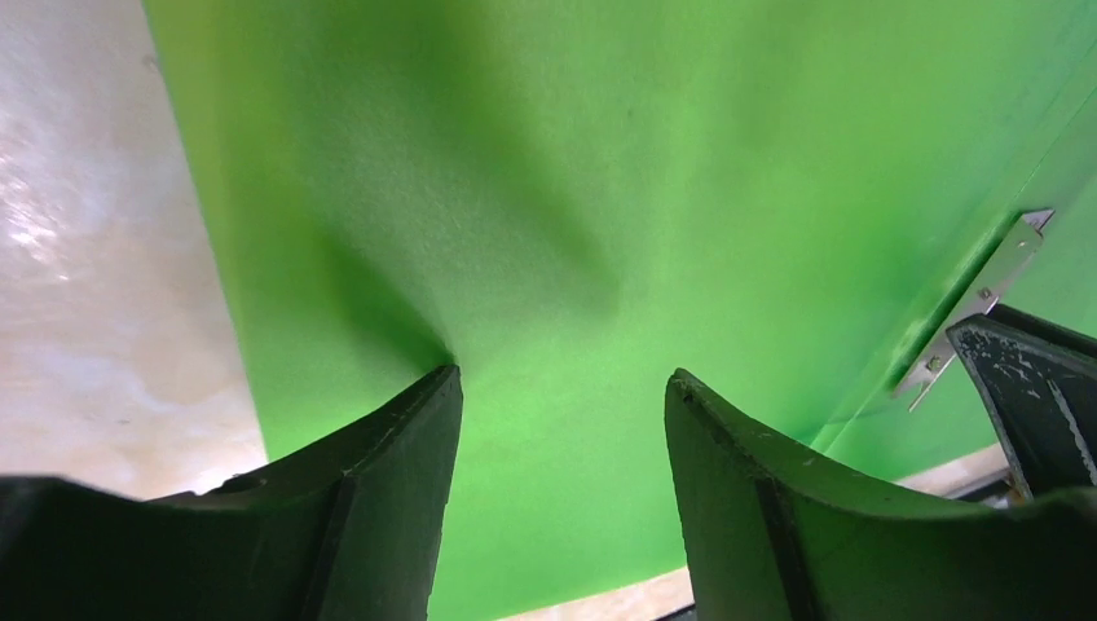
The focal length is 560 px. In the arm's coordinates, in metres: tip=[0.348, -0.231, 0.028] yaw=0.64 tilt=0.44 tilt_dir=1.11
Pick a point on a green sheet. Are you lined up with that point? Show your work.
Green sheet: at (581, 194)
Going straight down, the gripper lands at: (540, 353)
Offset right in the image ≈ 0.009 m
Offset up in the image ≈ 0.048 m
Image right, in the arm's axes = (cos(yaw), sin(yaw)) = (cos(0.64), sin(0.64)) = (0.802, 0.597)
Image up, in the arm's axes = (-sin(yaw), cos(yaw)) = (-0.597, 0.802)
Move = offset right × image right + offset up × image up = 0.009 × (0.802, 0.597) + 0.048 × (-0.597, 0.802) = (-0.021, 0.044) m
Target = tip + move = (0.348, -0.231) + (-0.021, 0.044) = (0.327, -0.187) m
Length of the move = √((-0.021)² + 0.044²) = 0.049 m
Lined up (within 0.02 m)? 0.049 ≥ 0.02, so no
